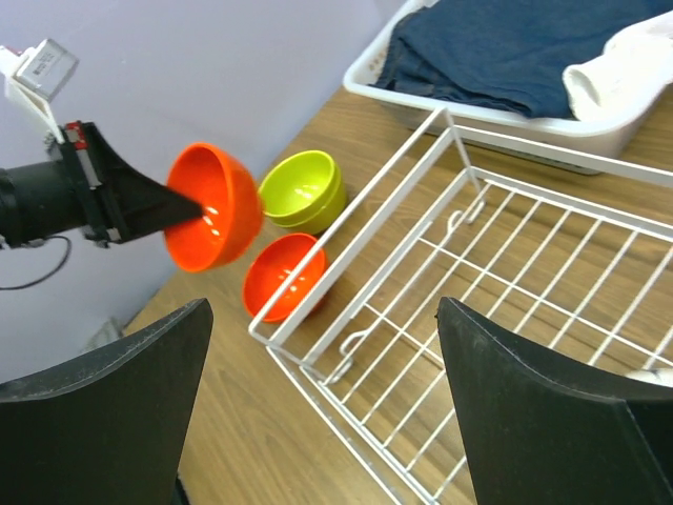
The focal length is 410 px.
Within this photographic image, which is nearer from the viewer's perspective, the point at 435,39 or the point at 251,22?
the point at 435,39

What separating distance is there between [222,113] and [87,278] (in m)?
0.348

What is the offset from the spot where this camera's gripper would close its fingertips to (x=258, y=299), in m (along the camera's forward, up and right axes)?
(0.337, -0.033, -0.089)

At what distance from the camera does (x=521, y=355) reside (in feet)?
0.298

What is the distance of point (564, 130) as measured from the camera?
31.7 cm

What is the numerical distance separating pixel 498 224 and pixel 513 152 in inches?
3.27

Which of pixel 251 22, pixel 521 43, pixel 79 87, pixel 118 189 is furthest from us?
pixel 251 22

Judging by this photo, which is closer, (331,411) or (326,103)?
(331,411)

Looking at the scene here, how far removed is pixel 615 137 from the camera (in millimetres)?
344

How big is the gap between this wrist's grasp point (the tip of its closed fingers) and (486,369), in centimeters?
6.5

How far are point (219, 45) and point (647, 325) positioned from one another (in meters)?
0.655

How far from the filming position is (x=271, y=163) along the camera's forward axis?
77.0cm

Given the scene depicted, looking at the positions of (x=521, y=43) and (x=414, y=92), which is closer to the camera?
(x=521, y=43)

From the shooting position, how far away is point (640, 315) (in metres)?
0.319

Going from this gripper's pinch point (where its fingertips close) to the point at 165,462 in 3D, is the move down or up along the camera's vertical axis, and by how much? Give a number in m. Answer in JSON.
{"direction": "down", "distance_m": 0.036}

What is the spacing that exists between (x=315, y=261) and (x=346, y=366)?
122 millimetres

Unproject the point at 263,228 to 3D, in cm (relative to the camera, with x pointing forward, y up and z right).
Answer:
(62.6, 3.9, -11.5)

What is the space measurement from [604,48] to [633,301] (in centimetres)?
20.4

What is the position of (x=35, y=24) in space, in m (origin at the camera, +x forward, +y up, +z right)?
(0.509, 0.286, -0.379)

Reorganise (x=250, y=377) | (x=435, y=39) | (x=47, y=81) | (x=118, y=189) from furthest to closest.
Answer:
1. (x=250, y=377)
2. (x=435, y=39)
3. (x=118, y=189)
4. (x=47, y=81)

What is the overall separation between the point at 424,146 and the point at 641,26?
0.845 feet

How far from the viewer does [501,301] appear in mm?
381

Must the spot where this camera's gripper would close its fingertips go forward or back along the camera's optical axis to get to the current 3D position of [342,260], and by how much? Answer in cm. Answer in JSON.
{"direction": "forward", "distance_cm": 21.6}

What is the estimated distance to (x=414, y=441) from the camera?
356 millimetres

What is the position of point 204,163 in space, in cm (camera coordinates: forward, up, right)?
(37.1, 8.2, -12.1)

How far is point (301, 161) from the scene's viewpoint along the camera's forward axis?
22.06 inches

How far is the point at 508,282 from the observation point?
0.388m
